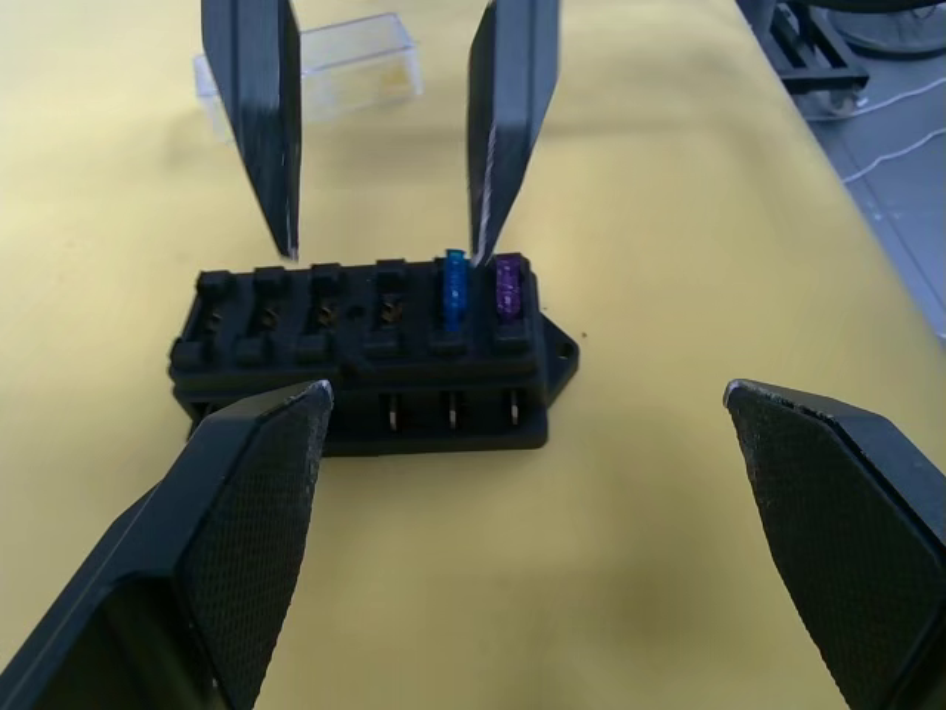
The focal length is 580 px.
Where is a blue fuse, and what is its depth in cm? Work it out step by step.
Pixel: (457, 289)
Edge pixels: (455, 250), (455, 332)
Apparent span = 332 - 250 = 82 px
True span ≈ 2.0 cm
Depth = focal length * true span / apparent span = 580 * 2.0 / 82 = 14.1 cm
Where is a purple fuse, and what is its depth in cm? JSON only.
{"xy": [507, 286], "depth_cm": 13.7}
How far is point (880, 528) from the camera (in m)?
0.063
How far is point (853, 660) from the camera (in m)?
0.067
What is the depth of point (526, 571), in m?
0.123
